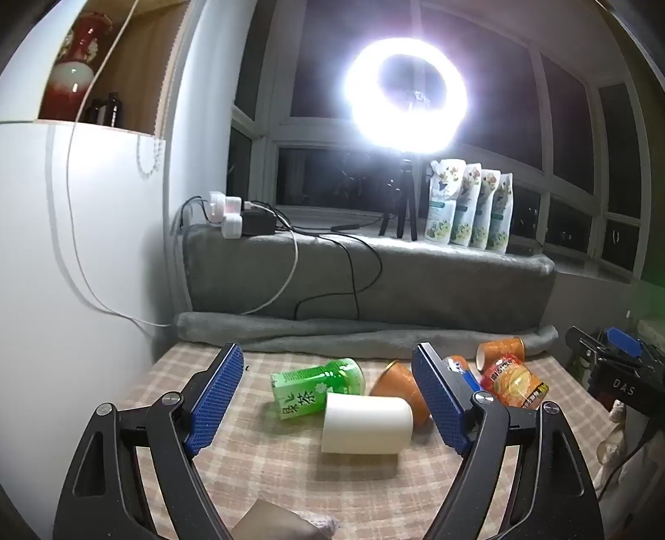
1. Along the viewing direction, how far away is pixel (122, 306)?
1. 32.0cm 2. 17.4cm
1. 32.0cm
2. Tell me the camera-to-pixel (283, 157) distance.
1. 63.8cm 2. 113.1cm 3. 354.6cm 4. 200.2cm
2. 113.1cm
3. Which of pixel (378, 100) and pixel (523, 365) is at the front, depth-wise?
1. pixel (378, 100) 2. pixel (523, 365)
2. pixel (523, 365)
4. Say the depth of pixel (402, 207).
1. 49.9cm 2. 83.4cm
1. 49.9cm
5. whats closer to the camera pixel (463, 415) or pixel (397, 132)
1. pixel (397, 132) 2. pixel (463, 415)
2. pixel (463, 415)
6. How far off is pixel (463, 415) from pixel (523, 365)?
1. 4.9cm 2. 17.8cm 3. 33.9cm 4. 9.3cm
3. 33.9cm
